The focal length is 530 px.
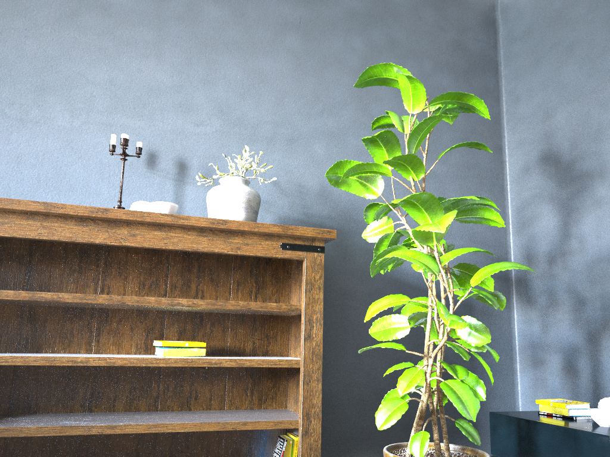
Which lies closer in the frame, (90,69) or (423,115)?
(90,69)

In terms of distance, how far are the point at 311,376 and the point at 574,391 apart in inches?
55.7

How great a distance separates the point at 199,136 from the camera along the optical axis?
2.66 meters

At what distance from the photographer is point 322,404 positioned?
8.62 ft

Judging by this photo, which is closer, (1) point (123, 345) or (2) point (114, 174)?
(1) point (123, 345)

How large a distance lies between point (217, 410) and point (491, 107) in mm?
2427

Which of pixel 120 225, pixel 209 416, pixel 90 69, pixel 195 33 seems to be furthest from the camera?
pixel 195 33

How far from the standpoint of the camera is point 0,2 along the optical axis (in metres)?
2.46

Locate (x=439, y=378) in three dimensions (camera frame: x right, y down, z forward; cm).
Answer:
(47, 49, 183)

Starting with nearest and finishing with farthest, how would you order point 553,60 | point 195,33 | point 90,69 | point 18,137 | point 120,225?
point 120,225 < point 18,137 < point 90,69 < point 195,33 < point 553,60

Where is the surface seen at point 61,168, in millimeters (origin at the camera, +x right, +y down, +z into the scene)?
(-1118, -313, 2422)

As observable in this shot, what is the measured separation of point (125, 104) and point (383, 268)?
1.48 metres

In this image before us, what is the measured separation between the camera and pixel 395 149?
96.3 inches

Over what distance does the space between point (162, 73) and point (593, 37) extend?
2.22 meters

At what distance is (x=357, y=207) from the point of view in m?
2.89

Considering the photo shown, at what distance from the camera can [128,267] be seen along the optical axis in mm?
2399

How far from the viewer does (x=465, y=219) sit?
2.13m

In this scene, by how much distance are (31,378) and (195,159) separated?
4.00ft

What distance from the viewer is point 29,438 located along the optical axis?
2.15 m

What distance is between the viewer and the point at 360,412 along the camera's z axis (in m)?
2.69

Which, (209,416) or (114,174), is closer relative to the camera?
(209,416)

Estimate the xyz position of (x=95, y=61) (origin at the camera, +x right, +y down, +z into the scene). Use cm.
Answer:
(-102, -85, 256)

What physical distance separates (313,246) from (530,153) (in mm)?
1602
